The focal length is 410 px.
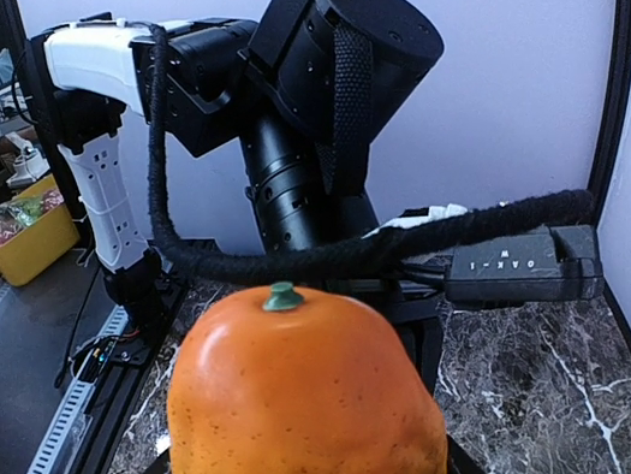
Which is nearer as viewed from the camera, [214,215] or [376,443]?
[376,443]

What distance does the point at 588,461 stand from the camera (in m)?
0.35

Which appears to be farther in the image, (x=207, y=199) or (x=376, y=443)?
(x=207, y=199)

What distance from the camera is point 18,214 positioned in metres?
0.75

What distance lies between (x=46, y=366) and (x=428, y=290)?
65.0 centimetres

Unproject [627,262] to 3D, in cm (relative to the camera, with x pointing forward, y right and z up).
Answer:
(53.1, 50.3, -3.8)

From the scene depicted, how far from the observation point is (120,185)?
456 millimetres

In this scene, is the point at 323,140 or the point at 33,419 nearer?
the point at 323,140

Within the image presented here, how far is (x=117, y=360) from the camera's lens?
55.6 centimetres

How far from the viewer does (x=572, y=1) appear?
0.46 meters

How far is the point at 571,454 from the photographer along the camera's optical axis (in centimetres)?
36.8

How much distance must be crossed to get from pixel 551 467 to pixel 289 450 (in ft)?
1.50

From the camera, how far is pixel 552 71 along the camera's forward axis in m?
0.53

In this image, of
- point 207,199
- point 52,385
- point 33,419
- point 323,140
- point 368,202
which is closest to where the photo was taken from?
point 323,140

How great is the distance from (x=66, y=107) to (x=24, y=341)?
498 millimetres

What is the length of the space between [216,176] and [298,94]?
58.6 cm

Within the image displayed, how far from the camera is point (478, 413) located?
43.9 cm

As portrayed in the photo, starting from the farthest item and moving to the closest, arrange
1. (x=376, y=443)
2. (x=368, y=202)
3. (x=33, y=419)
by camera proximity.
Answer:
1. (x=33, y=419)
2. (x=368, y=202)
3. (x=376, y=443)

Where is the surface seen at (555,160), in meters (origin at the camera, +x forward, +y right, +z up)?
(0.609, 0.406, 0.131)

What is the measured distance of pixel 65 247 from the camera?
799 millimetres

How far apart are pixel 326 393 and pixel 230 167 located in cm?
67.0

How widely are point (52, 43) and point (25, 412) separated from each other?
523 millimetres

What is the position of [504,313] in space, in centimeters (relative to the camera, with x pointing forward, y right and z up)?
(56.2, 28.1, -11.2)
